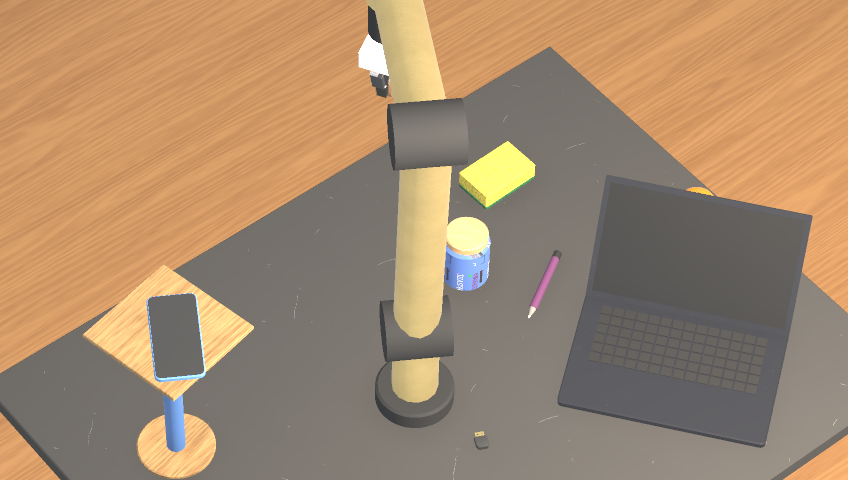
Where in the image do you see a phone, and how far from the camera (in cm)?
[175,337], 458.0 cm

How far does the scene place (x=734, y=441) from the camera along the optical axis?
190.80 inches

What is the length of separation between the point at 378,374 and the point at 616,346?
378 millimetres

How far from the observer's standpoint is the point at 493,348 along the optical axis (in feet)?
16.26

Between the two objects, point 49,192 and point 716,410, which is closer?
point 716,410

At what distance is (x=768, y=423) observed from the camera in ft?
15.95

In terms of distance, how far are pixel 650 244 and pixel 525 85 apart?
0.47m

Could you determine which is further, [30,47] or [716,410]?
[30,47]

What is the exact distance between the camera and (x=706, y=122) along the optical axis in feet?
20.80

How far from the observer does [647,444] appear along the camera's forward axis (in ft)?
15.90

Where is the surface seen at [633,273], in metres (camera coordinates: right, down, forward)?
(0.328, 0.052, 4.985)

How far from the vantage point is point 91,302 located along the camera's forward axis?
6019 millimetres

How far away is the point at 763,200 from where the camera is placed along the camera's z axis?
6213 millimetres

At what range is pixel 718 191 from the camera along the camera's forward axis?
6.22 metres

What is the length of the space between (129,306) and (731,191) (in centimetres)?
191.3

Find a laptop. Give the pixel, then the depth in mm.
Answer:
(686,311), 4988 mm

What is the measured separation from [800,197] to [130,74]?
1.36 meters

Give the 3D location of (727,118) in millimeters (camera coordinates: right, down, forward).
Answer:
(605, -242, 6346)

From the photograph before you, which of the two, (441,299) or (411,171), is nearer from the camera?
(411,171)
